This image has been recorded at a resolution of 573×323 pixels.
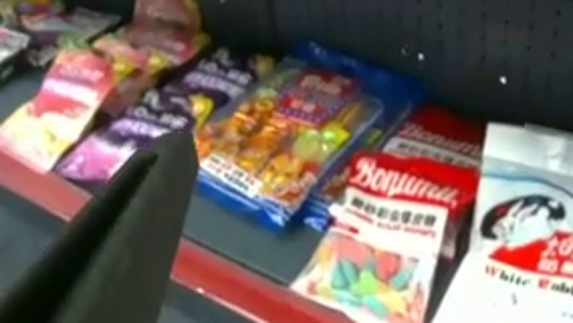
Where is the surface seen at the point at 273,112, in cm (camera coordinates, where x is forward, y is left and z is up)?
(72.1, 1.0, 5.2)

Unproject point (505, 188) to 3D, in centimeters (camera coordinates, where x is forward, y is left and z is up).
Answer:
(56.9, -19.6, -2.4)

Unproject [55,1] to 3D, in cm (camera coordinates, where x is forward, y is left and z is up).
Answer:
(104.9, 33.0, 23.5)

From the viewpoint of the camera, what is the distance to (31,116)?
2.696 ft

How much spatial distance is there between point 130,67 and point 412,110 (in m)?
0.339

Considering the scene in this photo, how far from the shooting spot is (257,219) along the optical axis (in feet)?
2.117

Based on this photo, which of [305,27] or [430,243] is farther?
[305,27]

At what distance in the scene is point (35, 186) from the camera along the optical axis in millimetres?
786

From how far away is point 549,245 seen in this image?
0.525m

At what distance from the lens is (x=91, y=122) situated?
79.7 cm

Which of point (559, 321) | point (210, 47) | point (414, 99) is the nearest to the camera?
point (559, 321)

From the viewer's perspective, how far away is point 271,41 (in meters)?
0.858

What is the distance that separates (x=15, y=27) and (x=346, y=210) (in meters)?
0.615

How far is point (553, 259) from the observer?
51.7 centimetres

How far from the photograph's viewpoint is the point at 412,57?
72.9 centimetres

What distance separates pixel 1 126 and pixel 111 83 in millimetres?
147

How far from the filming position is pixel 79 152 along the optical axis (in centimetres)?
76.5

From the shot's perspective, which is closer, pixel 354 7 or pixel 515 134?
pixel 515 134

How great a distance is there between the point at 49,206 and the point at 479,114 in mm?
485

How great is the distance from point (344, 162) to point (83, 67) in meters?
0.355

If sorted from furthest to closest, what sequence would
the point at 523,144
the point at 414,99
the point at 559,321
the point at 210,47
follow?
the point at 210,47, the point at 414,99, the point at 523,144, the point at 559,321

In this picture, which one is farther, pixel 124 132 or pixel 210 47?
pixel 210 47

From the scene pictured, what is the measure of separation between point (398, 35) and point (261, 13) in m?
0.196
